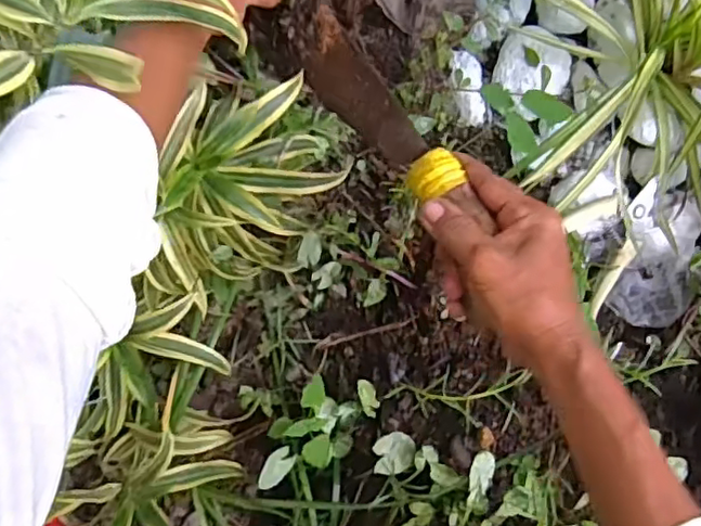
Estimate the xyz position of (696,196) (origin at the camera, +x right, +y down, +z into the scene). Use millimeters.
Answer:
(314, -60, 550)

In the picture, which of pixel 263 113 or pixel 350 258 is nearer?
pixel 263 113

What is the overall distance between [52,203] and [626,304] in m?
0.477

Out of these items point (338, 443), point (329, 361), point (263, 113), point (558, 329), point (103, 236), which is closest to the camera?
point (103, 236)

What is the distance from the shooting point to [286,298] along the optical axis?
60.2 centimetres

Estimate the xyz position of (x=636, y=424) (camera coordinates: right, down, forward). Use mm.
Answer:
(141, 80, 304)

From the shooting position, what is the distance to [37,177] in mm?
282

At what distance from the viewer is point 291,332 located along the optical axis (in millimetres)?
591

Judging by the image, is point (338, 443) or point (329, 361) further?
point (329, 361)

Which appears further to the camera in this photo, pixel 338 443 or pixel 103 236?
pixel 338 443

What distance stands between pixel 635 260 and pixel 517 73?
0.672 ft

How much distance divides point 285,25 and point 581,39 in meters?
0.286

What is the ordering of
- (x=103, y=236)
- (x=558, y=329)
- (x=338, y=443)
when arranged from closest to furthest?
(x=103, y=236)
(x=558, y=329)
(x=338, y=443)

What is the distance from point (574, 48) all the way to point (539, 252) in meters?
0.314

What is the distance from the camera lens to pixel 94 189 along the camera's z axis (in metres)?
0.298

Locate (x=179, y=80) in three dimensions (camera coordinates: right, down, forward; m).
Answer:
(-0.089, -0.097, 0.363)

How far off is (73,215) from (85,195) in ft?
0.036

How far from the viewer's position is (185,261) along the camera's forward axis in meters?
0.487

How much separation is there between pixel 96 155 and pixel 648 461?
11.29 inches

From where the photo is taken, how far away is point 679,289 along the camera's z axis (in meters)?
0.569

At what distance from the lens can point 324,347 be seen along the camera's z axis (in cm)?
60.0

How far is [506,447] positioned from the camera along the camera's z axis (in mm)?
566

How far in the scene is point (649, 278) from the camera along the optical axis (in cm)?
57.4
